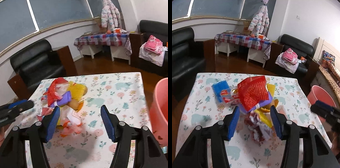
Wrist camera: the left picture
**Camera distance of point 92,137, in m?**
0.181 m

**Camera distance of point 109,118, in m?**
0.089 m

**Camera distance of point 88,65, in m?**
1.685 m

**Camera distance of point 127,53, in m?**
1.142 m

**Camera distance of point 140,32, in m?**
1.030 m

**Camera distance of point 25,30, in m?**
1.062 m

